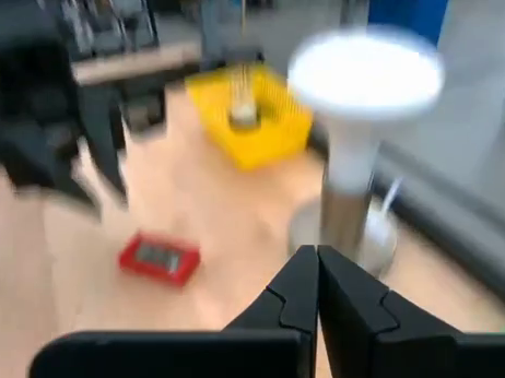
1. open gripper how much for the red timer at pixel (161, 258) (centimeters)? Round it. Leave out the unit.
4
